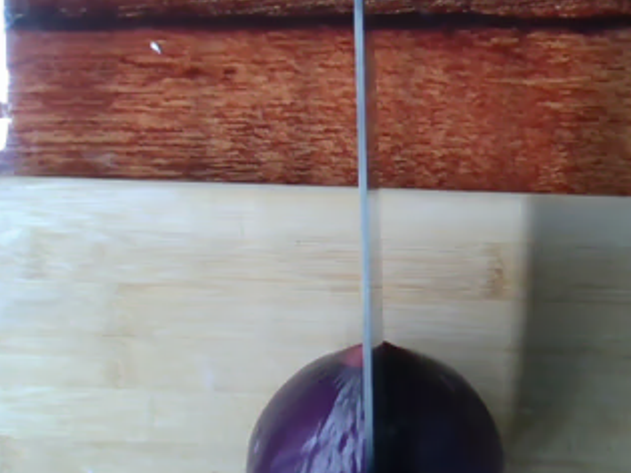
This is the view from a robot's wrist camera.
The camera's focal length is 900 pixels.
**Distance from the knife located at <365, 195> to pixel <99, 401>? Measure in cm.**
About 12.8 centimetres

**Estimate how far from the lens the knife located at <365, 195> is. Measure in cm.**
About 33.3 centimetres

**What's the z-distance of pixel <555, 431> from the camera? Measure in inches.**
About 13.0 inches

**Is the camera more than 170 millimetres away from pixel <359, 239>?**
Yep

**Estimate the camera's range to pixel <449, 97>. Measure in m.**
About 0.346 metres

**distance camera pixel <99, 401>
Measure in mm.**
About 351 millimetres

